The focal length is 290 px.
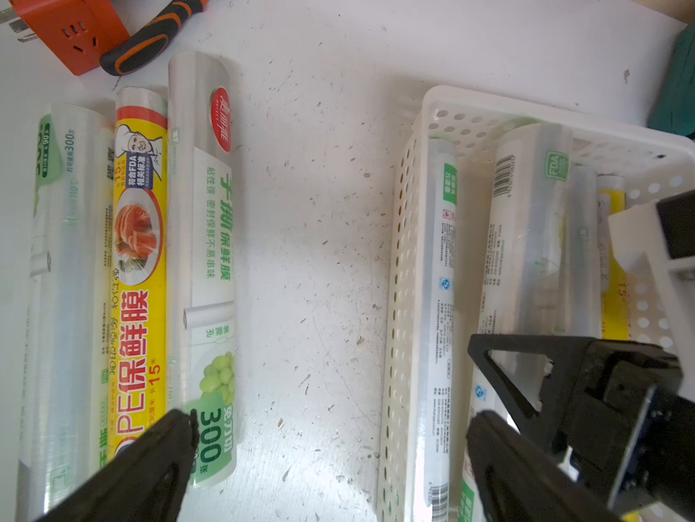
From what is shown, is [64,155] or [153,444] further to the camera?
[64,155]

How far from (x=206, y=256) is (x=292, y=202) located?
0.315 ft

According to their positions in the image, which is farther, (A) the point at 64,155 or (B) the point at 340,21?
(B) the point at 340,21

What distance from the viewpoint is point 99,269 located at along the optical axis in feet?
0.667

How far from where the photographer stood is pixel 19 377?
0.692 feet

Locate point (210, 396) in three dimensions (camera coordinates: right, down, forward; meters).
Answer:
(-0.095, 0.087, 0.195)

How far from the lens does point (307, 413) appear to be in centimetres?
25.0

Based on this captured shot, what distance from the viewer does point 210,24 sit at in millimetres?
279

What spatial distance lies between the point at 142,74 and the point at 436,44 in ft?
0.995

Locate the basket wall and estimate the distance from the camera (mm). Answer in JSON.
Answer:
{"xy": [402, 294], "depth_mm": 237}

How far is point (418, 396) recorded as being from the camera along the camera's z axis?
0.200m

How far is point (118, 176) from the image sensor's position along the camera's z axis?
0.209 m

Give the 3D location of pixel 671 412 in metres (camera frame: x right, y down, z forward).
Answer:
(0.144, 0.063, 0.138)

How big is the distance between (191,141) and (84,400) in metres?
0.184

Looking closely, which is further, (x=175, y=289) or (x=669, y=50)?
(x=669, y=50)

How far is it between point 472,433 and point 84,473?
244mm

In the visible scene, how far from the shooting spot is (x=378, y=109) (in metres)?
0.303

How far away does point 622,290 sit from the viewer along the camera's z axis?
0.949 ft
